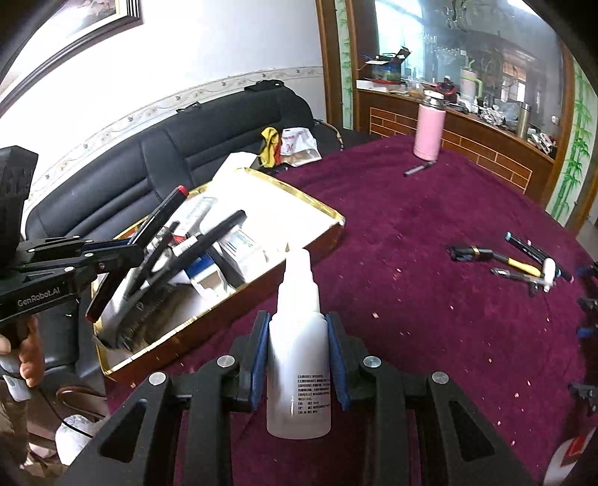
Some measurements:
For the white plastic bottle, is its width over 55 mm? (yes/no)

no

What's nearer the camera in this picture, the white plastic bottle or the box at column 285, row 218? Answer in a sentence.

The white plastic bottle is the nearer one.

